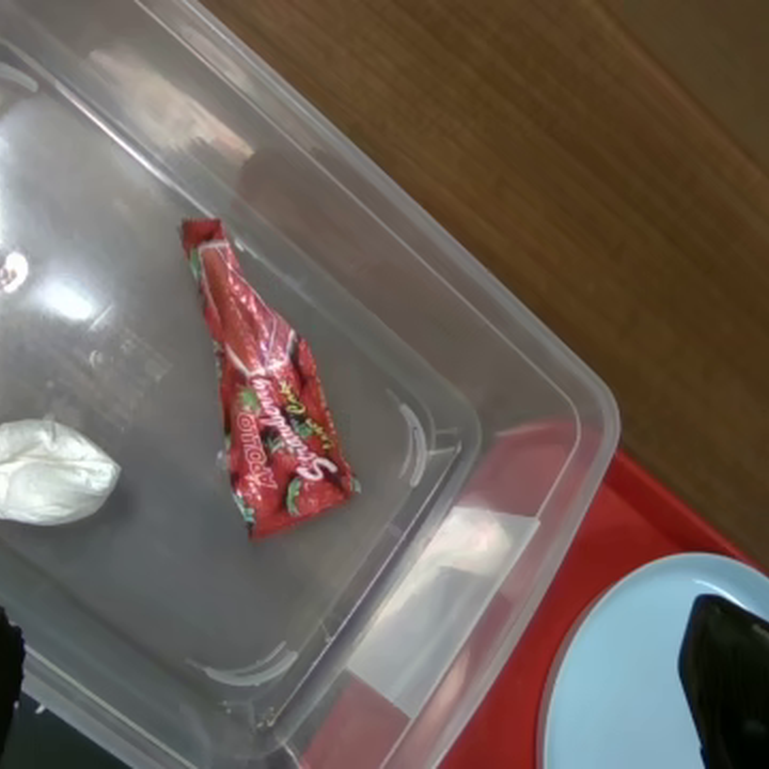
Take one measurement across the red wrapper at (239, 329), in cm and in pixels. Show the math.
Physical size ~ 13.4 cm
Opposite edges: (201, 221), (306, 519)
Apparent size = sqrt((306 - 201)**2 + (519 - 221)**2) = 316 px
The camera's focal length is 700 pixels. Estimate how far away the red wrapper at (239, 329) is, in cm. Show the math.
Distance = focal length * physical size / apparent size = 700 * 13.4 / 316 = 29.7 cm
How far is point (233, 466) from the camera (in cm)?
28.8
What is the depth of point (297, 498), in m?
0.29
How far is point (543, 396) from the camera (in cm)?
26.4
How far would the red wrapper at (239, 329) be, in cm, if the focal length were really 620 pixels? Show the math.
Distance = focal length * physical size / apparent size = 620 * 13.4 / 316 = 26.3 cm
